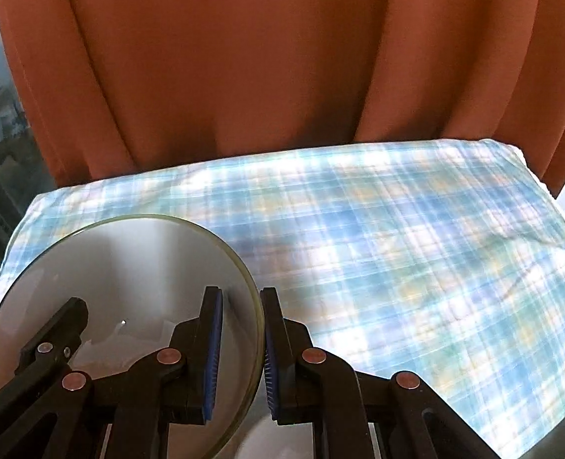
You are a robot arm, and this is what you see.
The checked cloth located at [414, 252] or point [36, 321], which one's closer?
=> Point [36, 321]
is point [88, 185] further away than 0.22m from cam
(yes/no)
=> Yes
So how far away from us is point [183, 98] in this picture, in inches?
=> 17.2in
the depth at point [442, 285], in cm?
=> 38.4cm
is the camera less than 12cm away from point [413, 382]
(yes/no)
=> Yes
